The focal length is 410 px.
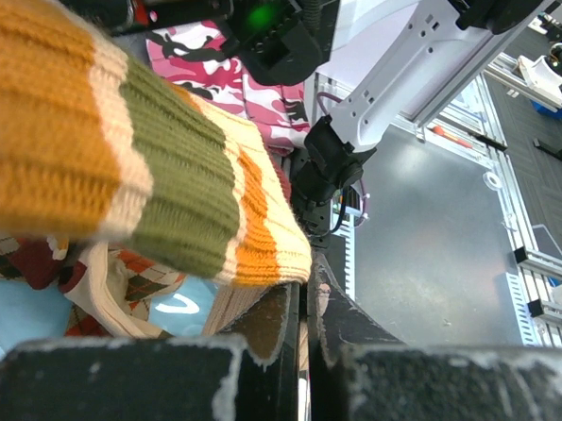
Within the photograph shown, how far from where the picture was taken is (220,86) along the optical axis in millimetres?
645

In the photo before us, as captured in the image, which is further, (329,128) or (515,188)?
(515,188)

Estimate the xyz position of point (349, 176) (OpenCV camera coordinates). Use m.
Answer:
(0.093, -0.045, 0.543)

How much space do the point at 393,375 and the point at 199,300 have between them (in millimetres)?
473

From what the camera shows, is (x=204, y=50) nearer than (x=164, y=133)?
No

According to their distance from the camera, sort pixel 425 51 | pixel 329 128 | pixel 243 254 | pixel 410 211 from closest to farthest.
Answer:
pixel 243 254 → pixel 425 51 → pixel 329 128 → pixel 410 211

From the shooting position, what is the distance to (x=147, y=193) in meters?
0.076

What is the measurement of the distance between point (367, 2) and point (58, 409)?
287mm

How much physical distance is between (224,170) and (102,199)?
0.034 meters

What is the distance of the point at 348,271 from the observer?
59.7 centimetres

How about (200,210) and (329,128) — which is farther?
(329,128)

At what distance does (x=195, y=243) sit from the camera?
0.285 feet

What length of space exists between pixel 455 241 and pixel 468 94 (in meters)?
0.540

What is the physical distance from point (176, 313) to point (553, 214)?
278.8 cm

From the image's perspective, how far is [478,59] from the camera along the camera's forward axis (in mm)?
746

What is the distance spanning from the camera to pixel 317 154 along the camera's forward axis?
543 mm

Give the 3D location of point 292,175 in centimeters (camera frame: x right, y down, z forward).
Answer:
(1.8, -5.5, 63.2)

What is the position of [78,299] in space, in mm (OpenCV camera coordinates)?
(-182, 81, 381)

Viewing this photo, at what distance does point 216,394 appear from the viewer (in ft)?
0.104

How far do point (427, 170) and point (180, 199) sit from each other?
2.634 feet

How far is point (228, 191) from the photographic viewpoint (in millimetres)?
97

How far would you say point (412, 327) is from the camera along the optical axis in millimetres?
592

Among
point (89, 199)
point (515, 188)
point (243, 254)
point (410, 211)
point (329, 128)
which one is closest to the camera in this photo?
point (89, 199)
